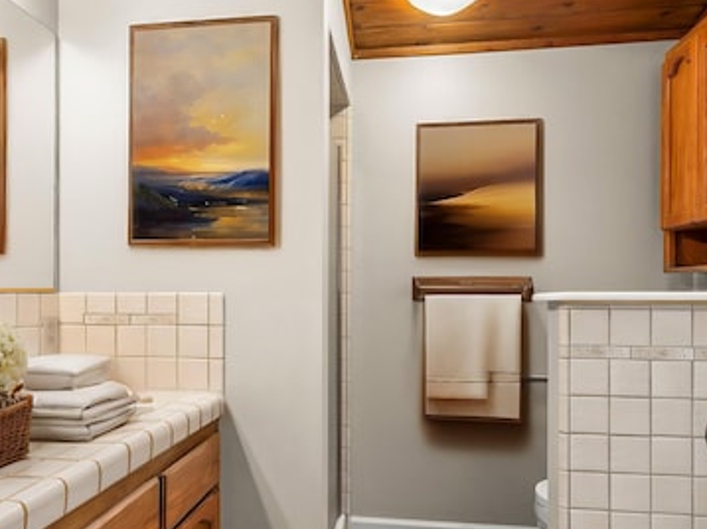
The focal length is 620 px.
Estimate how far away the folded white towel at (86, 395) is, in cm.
131.5
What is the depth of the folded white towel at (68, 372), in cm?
144.1
